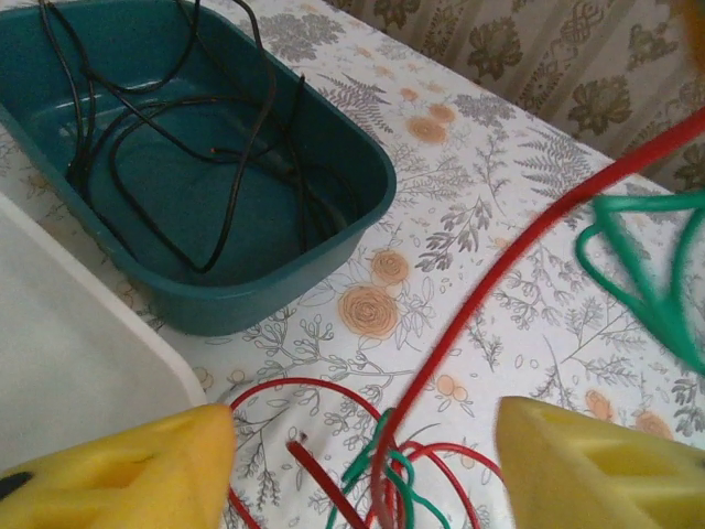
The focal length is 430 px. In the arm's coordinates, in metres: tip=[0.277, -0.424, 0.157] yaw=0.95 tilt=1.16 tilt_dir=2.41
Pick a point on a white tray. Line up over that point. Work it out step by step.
White tray: pixel (86, 374)
Spot straight below the gripper: (290, 524)
Gap right in the image ≈ -0.107 m
Gap up in the image ≈ 0.058 m
Image right, in the arm's axes = (cos(yaw), sin(yaw)) = (cos(0.95), sin(0.95)) = (0.582, 0.813)
Image up, in the arm's axes = (-sin(yaw), cos(yaw)) = (-0.813, 0.582)
Move = gap right × image right + gap up × image up = -0.107 × (0.582, 0.813) + 0.058 × (-0.813, 0.582) = (-0.109, -0.053) m
Target = tip + move = (0.277, -0.424) + (-0.109, -0.053) = (0.168, -0.477) m
Length of the move = √((-0.109)² + (-0.053)²) = 0.121 m
Already lined up (within 0.02 m)? 0.121 ≥ 0.02, so no
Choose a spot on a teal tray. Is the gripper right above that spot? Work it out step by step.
Teal tray: pixel (133, 39)
Spot straight below the gripper: (290, 524)
Gap right in the image ≈ -0.148 m
Gap up in the image ≈ 0.288 m
Image right, in the arm's axes = (cos(yaw), sin(yaw)) = (cos(0.95), sin(0.95)) = (0.582, 0.813)
Image up, in the arm's axes = (-sin(yaw), cos(yaw)) = (-0.813, 0.582)
Move = gap right × image right + gap up × image up = -0.148 × (0.582, 0.813) + 0.288 × (-0.813, 0.582) = (-0.320, 0.047) m
Target = tip + move = (0.277, -0.424) + (-0.320, 0.047) = (-0.043, -0.377) m
Length of the move = √((-0.320)² + 0.047²) = 0.323 m
Lined up (within 0.02 m)? 0.323 ≥ 0.02, so no
